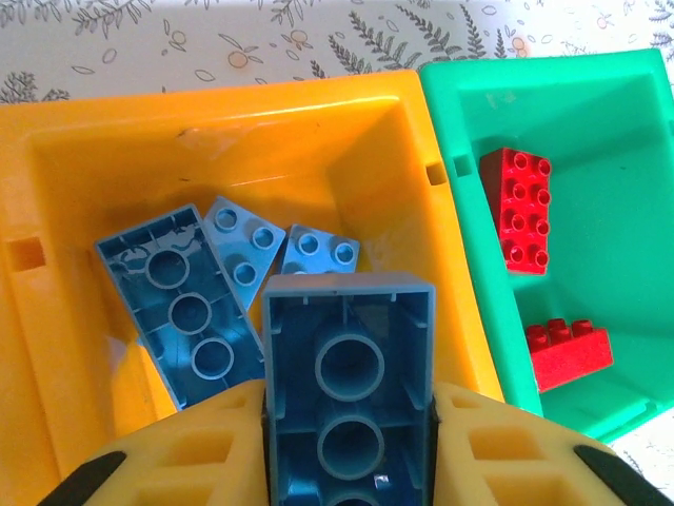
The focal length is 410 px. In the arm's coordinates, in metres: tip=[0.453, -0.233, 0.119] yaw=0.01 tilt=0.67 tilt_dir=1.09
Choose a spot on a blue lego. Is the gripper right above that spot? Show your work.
Blue lego: at (348, 369)
Going straight down, the gripper lands at: (348, 403)
Gap right in the image: about -0.005 m
Gap up in the image: about 0.009 m
Image right, in the arm's axes = (cos(yaw), sin(yaw)) = (cos(0.01), sin(0.01)) = (1.000, 0.010)
Image up, in the arm's axes = (-sin(yaw), cos(yaw)) = (-0.010, 1.000)
Move = gap right * image right + gap up * image up = -0.005 * (1.000, 0.010) + 0.009 * (-0.010, 1.000) = (-0.005, 0.009) m
Goal = tip + move = (0.453, -0.233) + (-0.005, 0.009) = (0.448, -0.224) m
Distance to move = sqrt((-0.005)^2 + 0.009^2) = 0.010 m
Lined up (within 0.02 m)? 0.010 < 0.02, so yes
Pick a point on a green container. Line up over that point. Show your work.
Green container: at (590, 127)
Going straight down, the gripper lands at: (348, 403)
Gap right in the image: about 0.144 m
Gap up in the image: about 0.107 m
Image right, in the arm's axes = (cos(yaw), sin(yaw)) = (cos(0.01), sin(0.01)) = (1.000, 0.010)
Image up, in the arm's axes = (-sin(yaw), cos(yaw)) = (-0.010, 1.000)
Move = gap right * image right + gap up * image up = 0.144 * (1.000, 0.010) + 0.107 * (-0.010, 1.000) = (0.143, 0.108) m
Goal = tip + move = (0.453, -0.233) + (0.143, 0.108) = (0.596, -0.125) m
Distance to move = sqrt(0.143^2 + 0.108^2) = 0.179 m
Lined up to begin with (within 0.02 m)? 0.179 >= 0.02, so no
